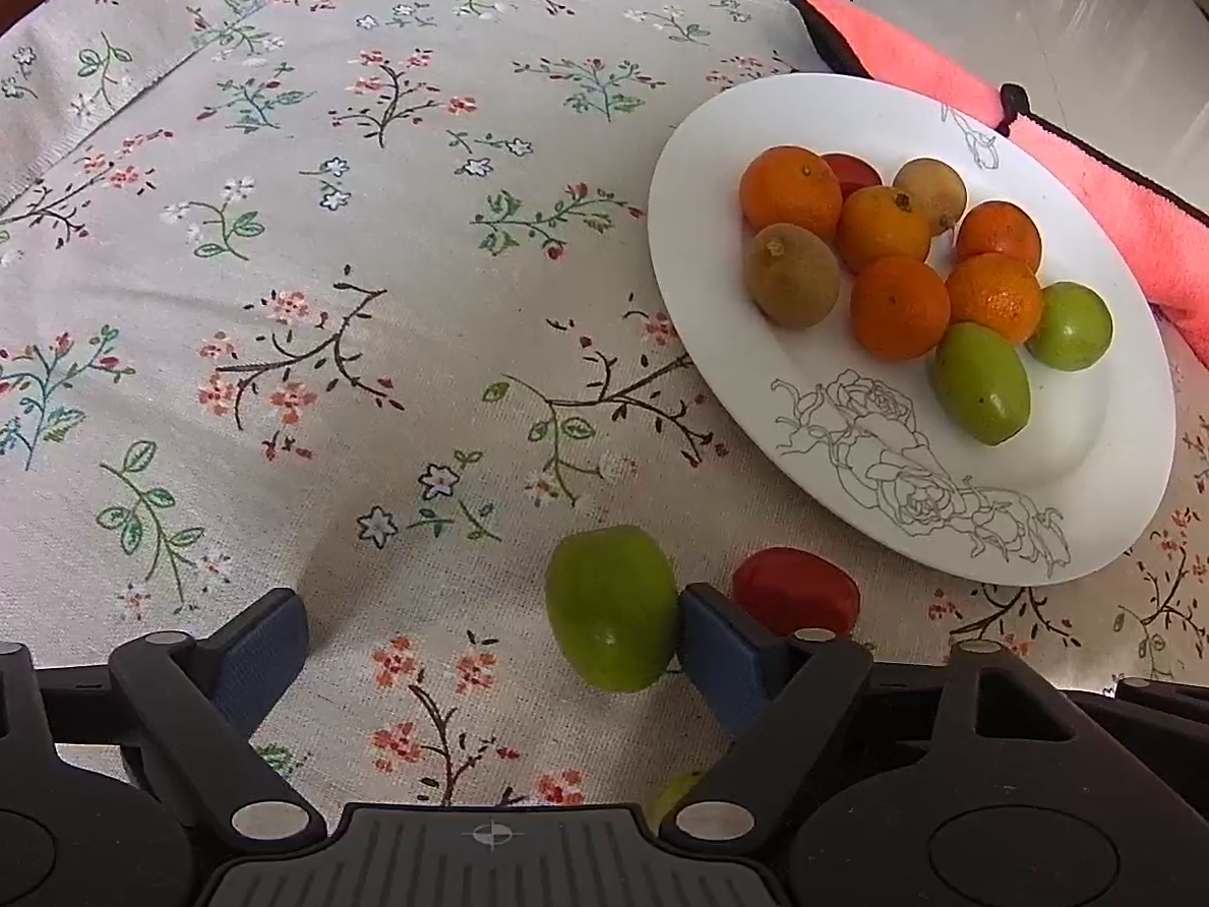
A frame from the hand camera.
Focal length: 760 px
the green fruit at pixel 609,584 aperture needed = 2.6 cm
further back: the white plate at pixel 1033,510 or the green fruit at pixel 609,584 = The white plate
